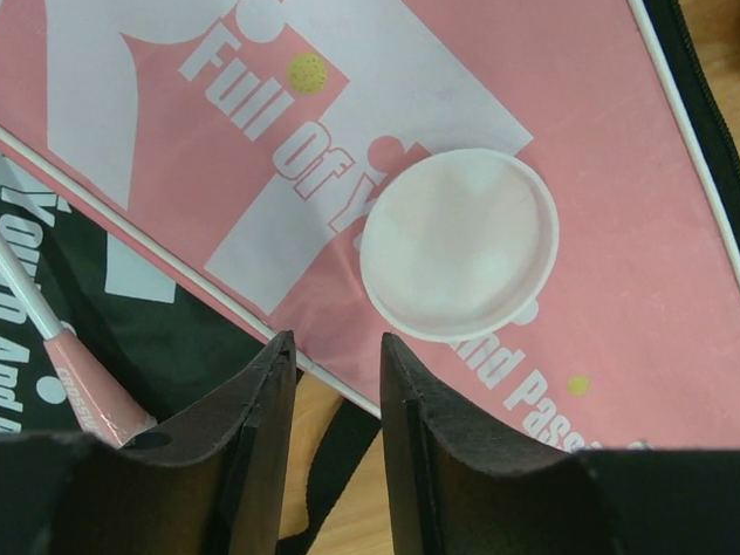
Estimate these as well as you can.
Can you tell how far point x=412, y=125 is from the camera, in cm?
15.5 cm.
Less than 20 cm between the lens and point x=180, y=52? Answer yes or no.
Yes.
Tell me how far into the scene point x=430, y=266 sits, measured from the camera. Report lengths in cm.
17.1 cm.
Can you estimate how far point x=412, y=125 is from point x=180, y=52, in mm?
70 mm.
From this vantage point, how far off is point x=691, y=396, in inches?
7.7 in.
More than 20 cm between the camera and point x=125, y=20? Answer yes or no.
No.
